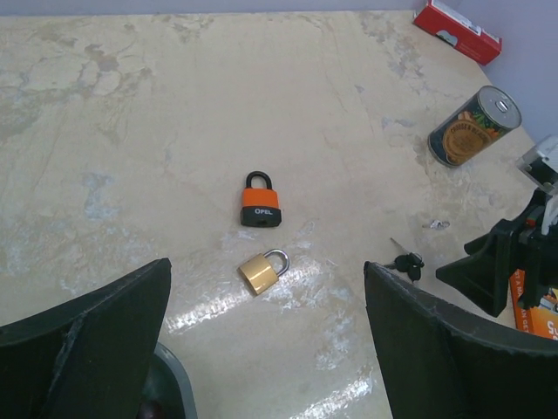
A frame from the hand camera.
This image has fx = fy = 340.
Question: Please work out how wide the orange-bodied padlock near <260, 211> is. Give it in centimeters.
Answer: 4.1 centimeters

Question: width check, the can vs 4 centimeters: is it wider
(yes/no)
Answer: yes

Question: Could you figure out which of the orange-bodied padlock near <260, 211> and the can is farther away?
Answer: the can

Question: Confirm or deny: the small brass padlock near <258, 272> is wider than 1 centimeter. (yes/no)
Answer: yes

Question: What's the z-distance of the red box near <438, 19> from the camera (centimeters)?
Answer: 66.7 centimeters

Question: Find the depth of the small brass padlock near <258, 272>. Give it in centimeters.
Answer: 36.8 centimeters

